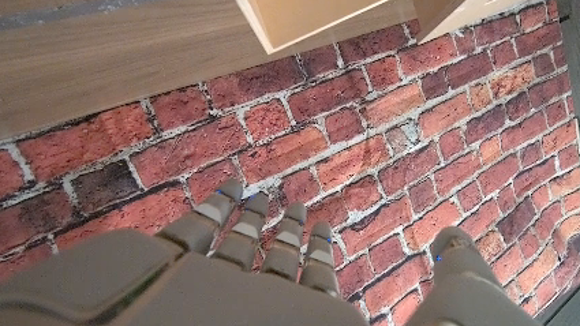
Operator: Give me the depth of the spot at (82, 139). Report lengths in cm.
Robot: 50.8 cm.
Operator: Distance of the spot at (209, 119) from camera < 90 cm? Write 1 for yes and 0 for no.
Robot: 1
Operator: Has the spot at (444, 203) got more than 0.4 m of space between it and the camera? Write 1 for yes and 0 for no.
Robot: 1
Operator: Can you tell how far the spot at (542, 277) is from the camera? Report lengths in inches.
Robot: 30.5 in.
